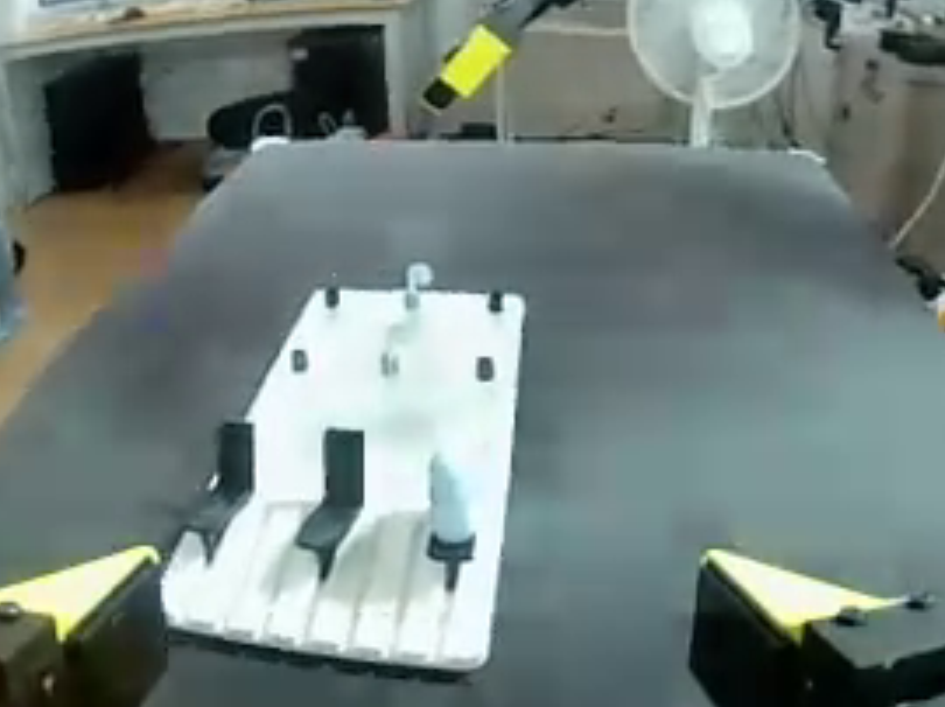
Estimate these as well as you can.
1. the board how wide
15.3 cm.
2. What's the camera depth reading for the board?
44.8 cm.
